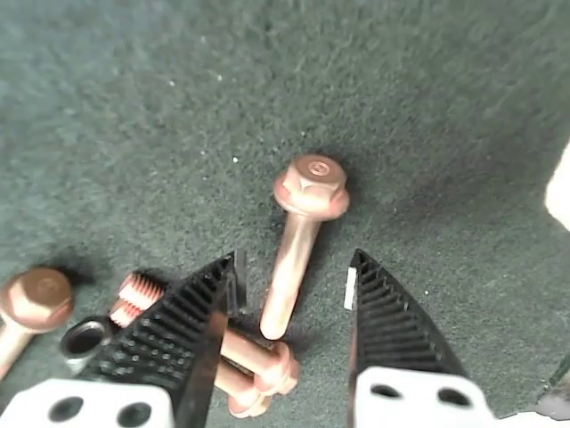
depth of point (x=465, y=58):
10.4 centimeters
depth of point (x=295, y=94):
10.7 centimeters
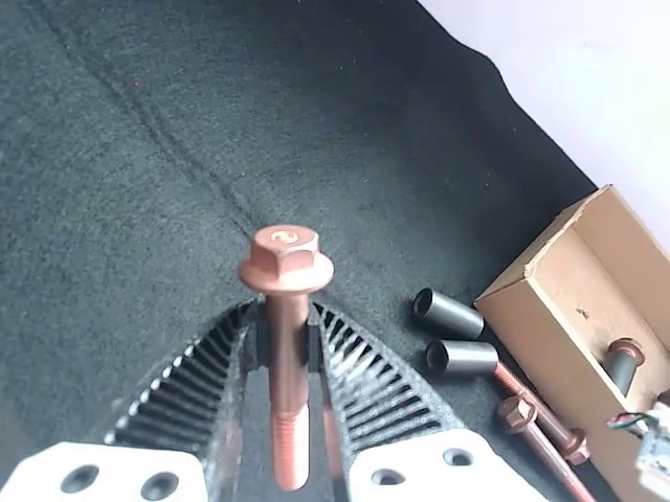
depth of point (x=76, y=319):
18.2 centimeters
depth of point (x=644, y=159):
41.9 centimeters
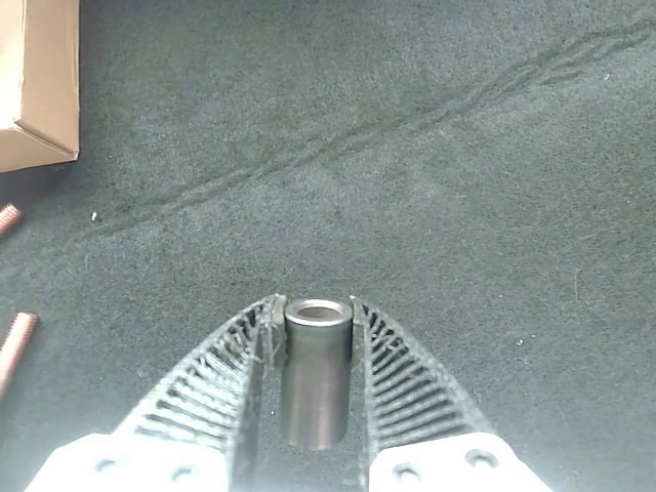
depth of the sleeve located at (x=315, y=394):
12.3 centimeters
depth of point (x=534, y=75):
20.8 centimeters
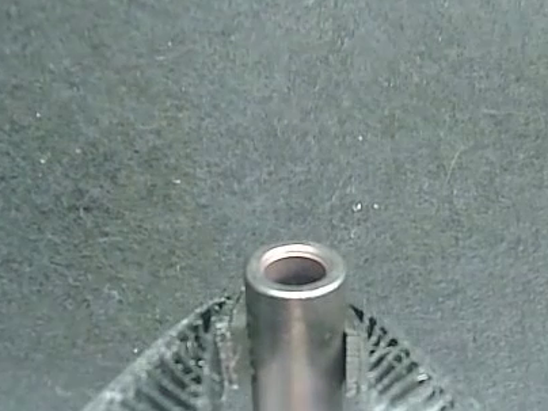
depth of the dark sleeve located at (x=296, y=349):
11.2 centimeters
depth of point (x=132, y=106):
16.6 centimeters
